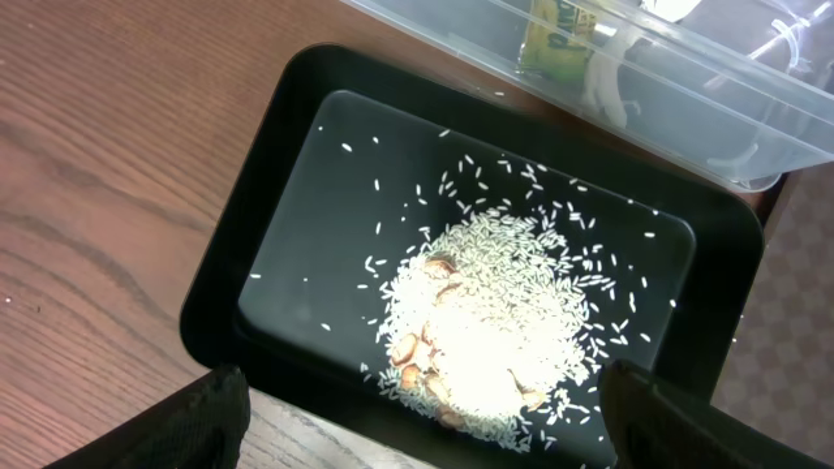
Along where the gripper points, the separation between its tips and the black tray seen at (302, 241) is 6.4in.
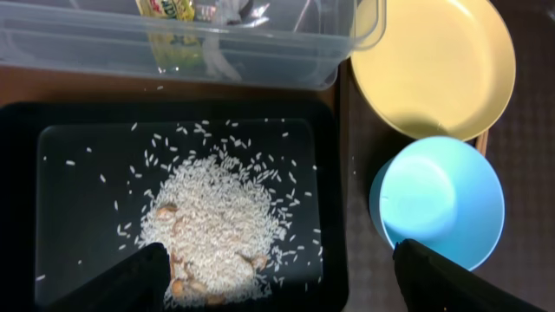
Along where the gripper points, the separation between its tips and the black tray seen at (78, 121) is 6.4in.
